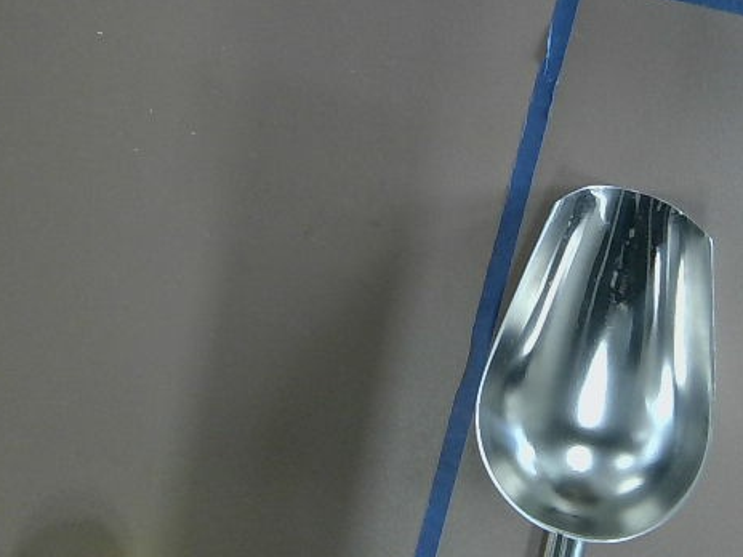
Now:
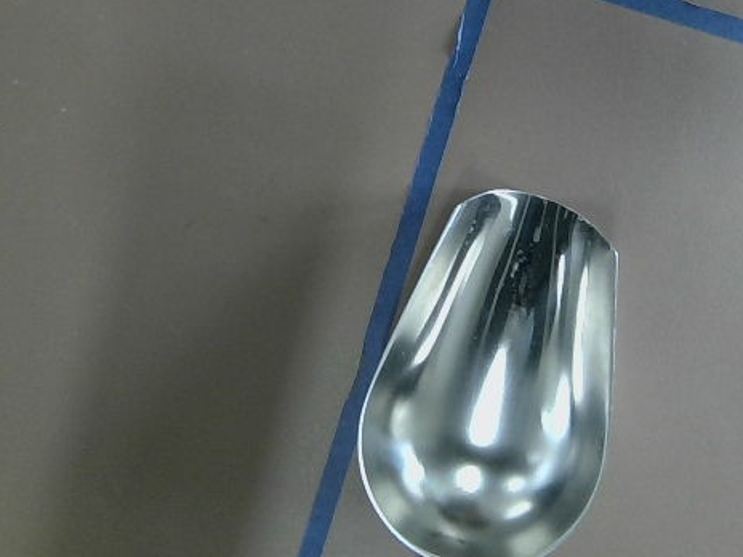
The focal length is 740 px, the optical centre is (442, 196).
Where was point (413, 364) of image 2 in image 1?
[522, 354]
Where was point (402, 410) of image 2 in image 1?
[513, 396]
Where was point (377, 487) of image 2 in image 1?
[494, 465]
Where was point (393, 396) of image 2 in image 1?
[504, 383]
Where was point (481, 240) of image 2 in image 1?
[579, 235]
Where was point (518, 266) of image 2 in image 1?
[615, 257]
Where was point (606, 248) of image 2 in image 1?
[700, 236]
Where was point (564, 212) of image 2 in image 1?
[657, 204]
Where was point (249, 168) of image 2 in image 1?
[360, 178]
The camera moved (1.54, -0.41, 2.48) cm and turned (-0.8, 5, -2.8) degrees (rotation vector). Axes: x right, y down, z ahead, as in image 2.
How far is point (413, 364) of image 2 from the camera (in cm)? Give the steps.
Same point in image 1: (522, 354)
Lens distortion: small
Corrected for the turn = (522, 354) rotated by (0.8, -5, 2.8) degrees = (450, 345)
Shift in x = 450 − 413 = 37 px
Pixels from centre = 450 − 442 = 8 px
Depth = (focal length × move right − pixels from centre × move ahead) / shift = (740 × 1.54 − 8 × 2.48) / 37 = (1139.6 − 19.84) / 37 = 1119.76 / 37 = 30.3 cm
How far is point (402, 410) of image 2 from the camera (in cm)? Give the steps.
Same point in image 1: (513, 396)
Lens distortion: small
Corrected for the turn = (513, 396) rotated by (0.8, -5, 2.8) degrees = (439, 386)
Shift in x = 439 − 402 = 37 px
Pixels from centre = 439 − 442 = -3 px
Depth = (focal length × move right − pixels from centre × move ahead) / shift = (740 × 1.54 − (-3) × 2.48) / 37 = (1139.6 − (-7.44)) / 37 = 1147.04 / 37 = 31.0 cm
